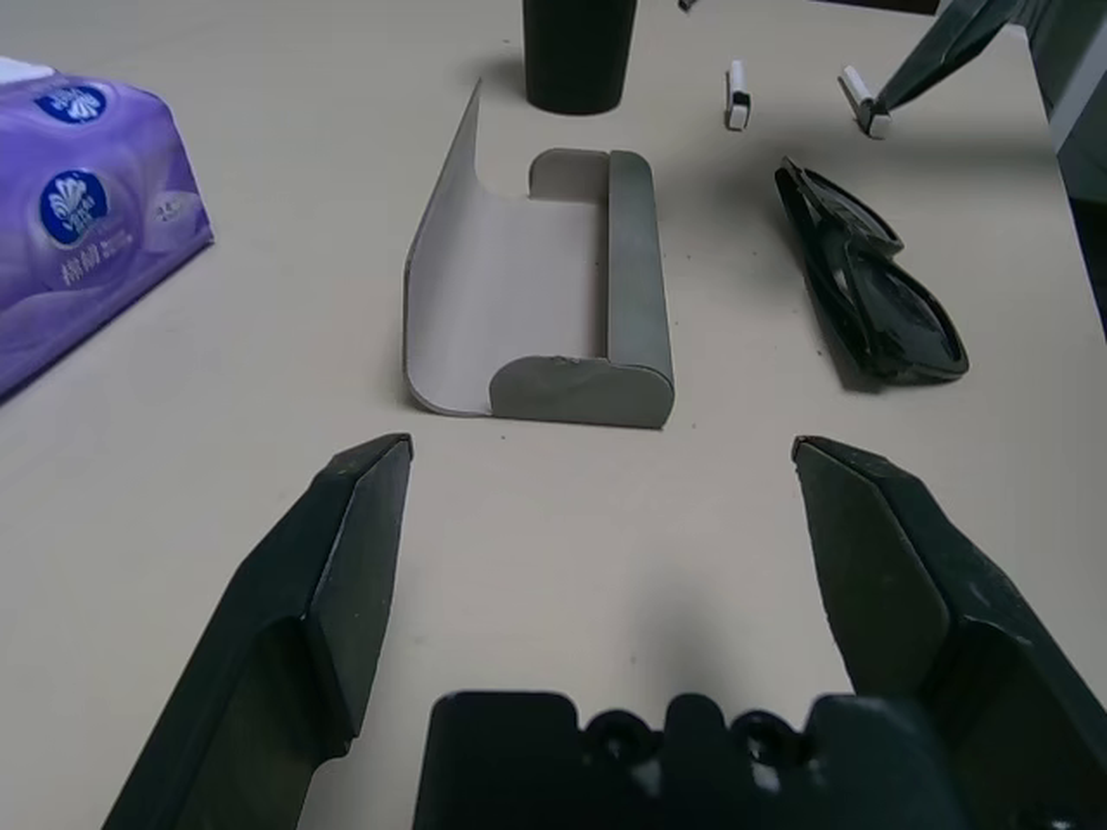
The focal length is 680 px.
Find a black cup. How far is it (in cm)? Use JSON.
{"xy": [575, 38], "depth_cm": 37.4}
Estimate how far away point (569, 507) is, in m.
0.192
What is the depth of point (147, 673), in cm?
15.3
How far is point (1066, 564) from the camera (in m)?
0.183
